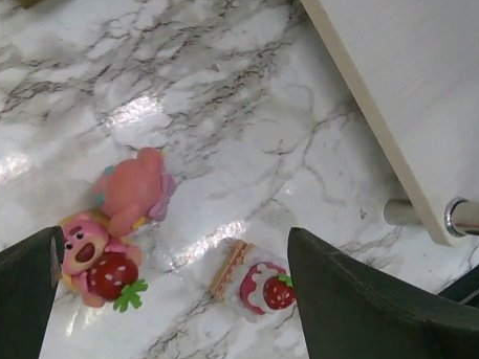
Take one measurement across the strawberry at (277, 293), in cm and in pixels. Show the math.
Actual span ≈ 2.2 cm
Edges: (275, 276), (280, 309)
Span in pixels = √((280 − 275)² + (309 − 276)²) = 33 px
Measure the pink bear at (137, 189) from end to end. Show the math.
Actual span ≈ 4.9 cm
Edges: (99, 206), (171, 176)
Span in pixels = √((171 − 99)² + (206 − 176)²) = 78 px
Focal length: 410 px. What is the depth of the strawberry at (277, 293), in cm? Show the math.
Distance from the camera = focal length × actual span / span in pixels = 410 × 2.2 / 33 = 27.3 cm
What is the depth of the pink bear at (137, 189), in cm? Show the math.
Distance from the camera = focal length × actual span / span in pixels = 410 × 4.9 / 78 = 25.8 cm
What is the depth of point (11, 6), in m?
0.277
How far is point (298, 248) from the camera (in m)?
0.136
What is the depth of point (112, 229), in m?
0.256
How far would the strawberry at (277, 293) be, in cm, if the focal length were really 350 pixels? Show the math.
Distance from the camera = focal length × actual span / span in pixels = 350 × 2.2 / 33 = 23.3 cm
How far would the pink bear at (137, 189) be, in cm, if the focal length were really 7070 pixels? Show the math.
Distance from the camera = focal length × actual span / span in pixels = 7070 × 4.9 / 78 = 444.1 cm
